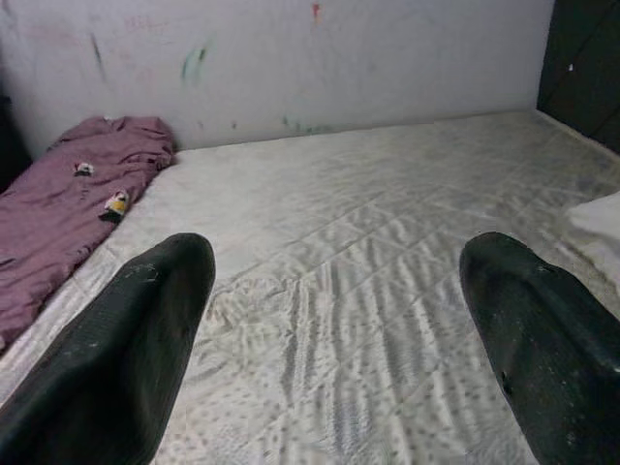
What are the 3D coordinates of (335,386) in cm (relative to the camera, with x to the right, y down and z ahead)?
(3.1, 20.1, 51.1)

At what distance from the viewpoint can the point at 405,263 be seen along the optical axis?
2.322ft

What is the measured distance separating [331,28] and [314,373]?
1.06 meters

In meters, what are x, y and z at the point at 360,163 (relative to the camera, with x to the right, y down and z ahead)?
(0.137, -0.193, 1.100)

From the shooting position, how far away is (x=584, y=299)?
66 mm

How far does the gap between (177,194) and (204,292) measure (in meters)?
1.05

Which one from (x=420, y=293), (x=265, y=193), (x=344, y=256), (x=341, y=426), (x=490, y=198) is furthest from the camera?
(x=265, y=193)

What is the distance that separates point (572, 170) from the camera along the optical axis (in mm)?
909

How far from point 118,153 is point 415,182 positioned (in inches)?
35.84

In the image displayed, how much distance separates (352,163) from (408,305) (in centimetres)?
58.2

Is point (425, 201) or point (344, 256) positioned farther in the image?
point (425, 201)

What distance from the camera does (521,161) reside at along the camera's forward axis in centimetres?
98.3

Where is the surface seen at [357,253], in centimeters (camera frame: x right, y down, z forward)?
(8.8, 4.1, 74.8)

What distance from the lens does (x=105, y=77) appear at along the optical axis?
130.4cm

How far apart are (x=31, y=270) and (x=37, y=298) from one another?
0.360 ft

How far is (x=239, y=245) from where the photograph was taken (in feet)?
2.71

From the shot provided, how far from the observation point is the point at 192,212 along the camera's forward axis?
98.4cm

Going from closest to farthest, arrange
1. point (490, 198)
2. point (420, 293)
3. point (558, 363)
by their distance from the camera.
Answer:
point (558, 363) < point (420, 293) < point (490, 198)

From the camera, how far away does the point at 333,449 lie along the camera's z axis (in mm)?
442

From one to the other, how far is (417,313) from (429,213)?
0.989 feet

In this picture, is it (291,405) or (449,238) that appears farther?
(449,238)

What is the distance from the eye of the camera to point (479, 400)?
470 millimetres
